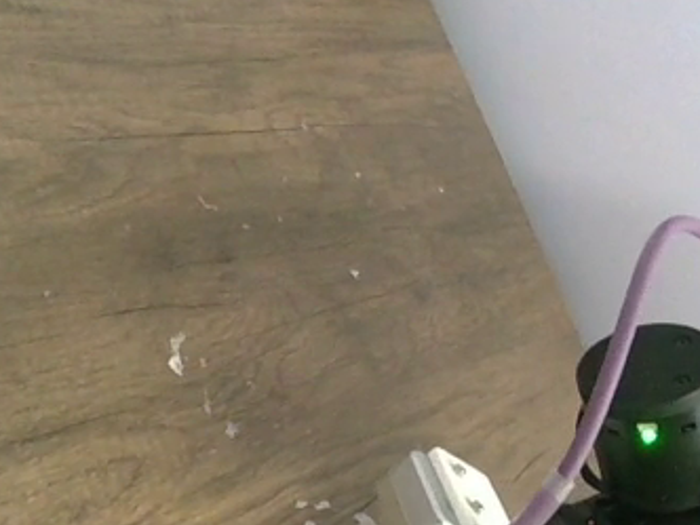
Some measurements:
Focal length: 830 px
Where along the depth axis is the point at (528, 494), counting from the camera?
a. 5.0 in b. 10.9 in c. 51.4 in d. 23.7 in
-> d
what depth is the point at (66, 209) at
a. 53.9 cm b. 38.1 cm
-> b
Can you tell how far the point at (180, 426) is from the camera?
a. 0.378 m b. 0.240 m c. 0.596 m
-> a
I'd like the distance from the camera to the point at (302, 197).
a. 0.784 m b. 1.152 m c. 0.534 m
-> c
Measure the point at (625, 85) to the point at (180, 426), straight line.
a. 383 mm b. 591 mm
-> b
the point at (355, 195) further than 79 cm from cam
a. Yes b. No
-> b
